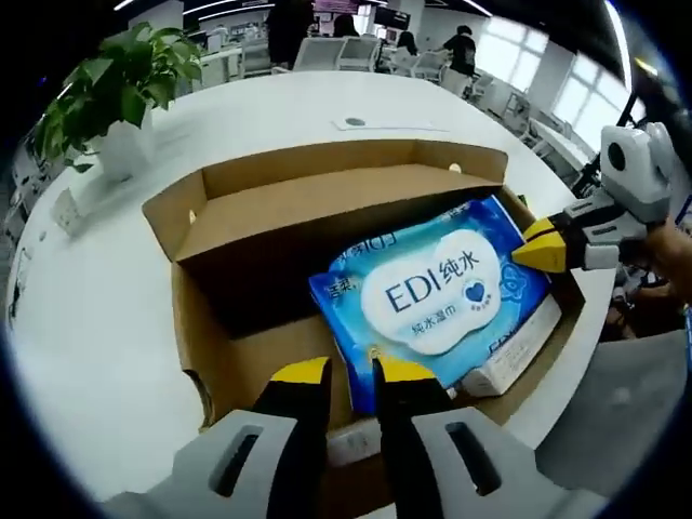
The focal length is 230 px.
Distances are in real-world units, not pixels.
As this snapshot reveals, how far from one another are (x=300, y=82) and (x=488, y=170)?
2.186 feet

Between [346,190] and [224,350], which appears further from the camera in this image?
[346,190]

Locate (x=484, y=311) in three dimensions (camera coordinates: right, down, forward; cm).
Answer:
(9.0, 3.8, 13.5)

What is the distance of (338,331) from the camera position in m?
0.137

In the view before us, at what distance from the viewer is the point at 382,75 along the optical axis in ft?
2.517

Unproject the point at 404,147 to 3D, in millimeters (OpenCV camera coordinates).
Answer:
(73, -157, 296)

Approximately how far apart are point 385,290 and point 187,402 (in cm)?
19.2

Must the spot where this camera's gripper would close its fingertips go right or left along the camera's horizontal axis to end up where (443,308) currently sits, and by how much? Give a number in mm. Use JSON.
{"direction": "right", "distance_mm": 60}

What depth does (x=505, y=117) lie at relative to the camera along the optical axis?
3256mm

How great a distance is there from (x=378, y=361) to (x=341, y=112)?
1.602 feet

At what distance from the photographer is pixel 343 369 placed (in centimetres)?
16.6

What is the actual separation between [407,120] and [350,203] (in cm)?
43.2

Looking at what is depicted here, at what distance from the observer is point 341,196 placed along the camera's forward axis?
170 millimetres

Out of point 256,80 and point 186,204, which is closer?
point 186,204

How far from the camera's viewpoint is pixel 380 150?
284mm

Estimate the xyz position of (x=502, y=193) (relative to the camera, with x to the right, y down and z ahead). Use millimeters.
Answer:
(154, -67, 195)

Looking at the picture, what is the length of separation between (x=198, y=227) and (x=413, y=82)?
1.045 meters

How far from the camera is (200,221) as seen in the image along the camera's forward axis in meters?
0.157

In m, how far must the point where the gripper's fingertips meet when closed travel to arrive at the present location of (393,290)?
0.044

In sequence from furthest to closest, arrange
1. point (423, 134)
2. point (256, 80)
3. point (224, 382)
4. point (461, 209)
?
point (256, 80), point (423, 134), point (461, 209), point (224, 382)

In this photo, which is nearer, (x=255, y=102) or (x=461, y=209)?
(x=461, y=209)

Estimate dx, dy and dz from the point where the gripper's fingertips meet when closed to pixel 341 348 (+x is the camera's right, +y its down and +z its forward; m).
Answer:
(-0.005, 0.007, 0.011)

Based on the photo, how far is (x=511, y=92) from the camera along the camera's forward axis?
282.5 cm

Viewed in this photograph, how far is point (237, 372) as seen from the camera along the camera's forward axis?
13.8 cm

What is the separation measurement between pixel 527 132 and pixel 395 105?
2.070 meters

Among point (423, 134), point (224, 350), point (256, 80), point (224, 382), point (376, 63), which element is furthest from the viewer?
point (376, 63)

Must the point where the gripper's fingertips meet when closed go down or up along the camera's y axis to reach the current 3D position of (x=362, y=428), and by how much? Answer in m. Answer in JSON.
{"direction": "down", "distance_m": 0.058}
